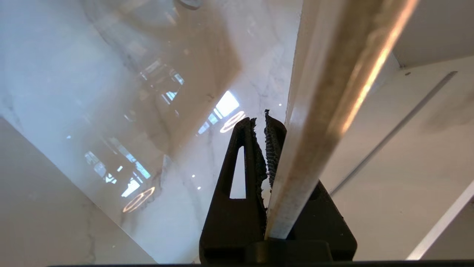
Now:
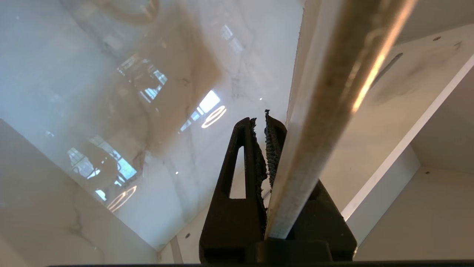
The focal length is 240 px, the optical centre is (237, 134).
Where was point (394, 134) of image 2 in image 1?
[458, 176]
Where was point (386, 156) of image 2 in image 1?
[448, 205]
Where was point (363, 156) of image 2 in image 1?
[417, 199]
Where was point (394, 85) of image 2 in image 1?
[449, 110]
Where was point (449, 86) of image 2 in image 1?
out of view
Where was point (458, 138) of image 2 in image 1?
out of view
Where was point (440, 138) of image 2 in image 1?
out of view
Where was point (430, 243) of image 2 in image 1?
out of view
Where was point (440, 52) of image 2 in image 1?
out of view
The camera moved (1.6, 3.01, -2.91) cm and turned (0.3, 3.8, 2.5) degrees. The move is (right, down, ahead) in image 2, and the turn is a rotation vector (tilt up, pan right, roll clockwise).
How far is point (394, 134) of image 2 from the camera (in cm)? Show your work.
In image 1: (458, 176)
Lens distortion: small
Corrected for the turn = (458, 176) rotated by (-0.3, -3.8, -2.5) degrees = (432, 166)
Parallax in x = 432 − 394 = 38 px
Pixels from centre = 432 − 237 = 195 px
Depth = (focal length × move right − pixels from centre × move ahead) ÷ parallax = (240 × 1.6 − 195 × (-2.91)) ÷ 38 = (384 − (-567.45)) ÷ 38 = 951.45 ÷ 38 = 25.0 cm
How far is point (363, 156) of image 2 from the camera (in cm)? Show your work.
In image 1: (417, 199)
Lens distortion: small
Corrected for the turn = (417, 199) rotated by (-0.3, -3.8, -2.5) degrees = (396, 190)
Parallax in y = 190 − 156 = 34 px
Pixels from centre = 190 − 134 = 56 px
Depth = (focal length × move down − pixels from centre × move ahead) ÷ parallax = (240 × 3.01 − 56 × (-2.91)) ÷ 34 = (722.4 − (-162.96)) ÷ 34 = 885.36 ÷ 34 = 26.0 cm
